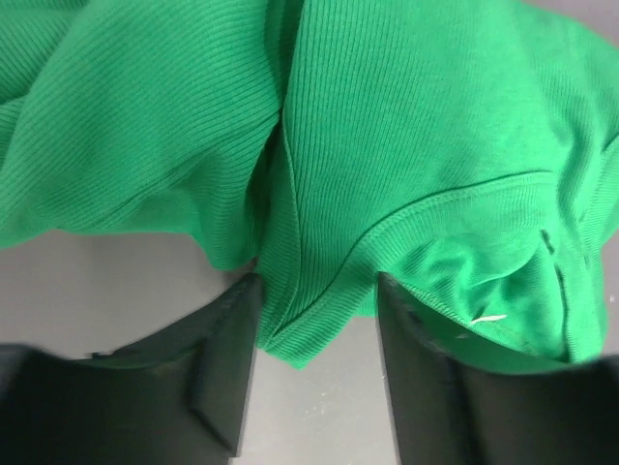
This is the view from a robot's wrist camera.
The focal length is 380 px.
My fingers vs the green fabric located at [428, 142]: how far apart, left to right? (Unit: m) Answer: Right: 0.039 m
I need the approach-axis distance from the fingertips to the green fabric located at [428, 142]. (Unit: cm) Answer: 2.8 cm
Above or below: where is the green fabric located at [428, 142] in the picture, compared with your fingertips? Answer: Above
